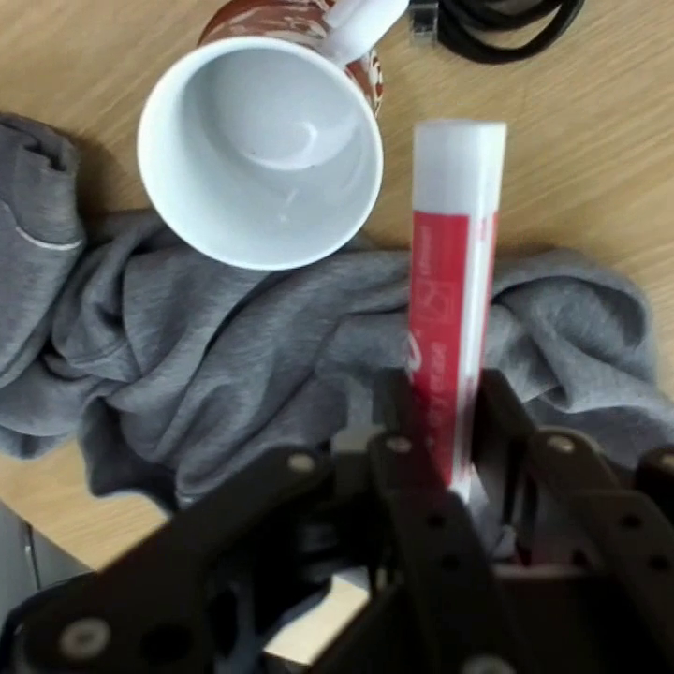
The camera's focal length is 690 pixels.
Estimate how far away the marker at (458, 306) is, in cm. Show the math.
Physical size ≈ 1.7 cm
Endpoints: (410, 302), (489, 309)
Size in the image = √((489 - 410)² + (309 - 302)²) = 79 px
Distance = focal length · physical size / size in the image = 690 · 1.7 / 79 = 14.8 cm
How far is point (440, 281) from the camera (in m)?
0.148
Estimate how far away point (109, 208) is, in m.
0.378
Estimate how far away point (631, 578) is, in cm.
8.6
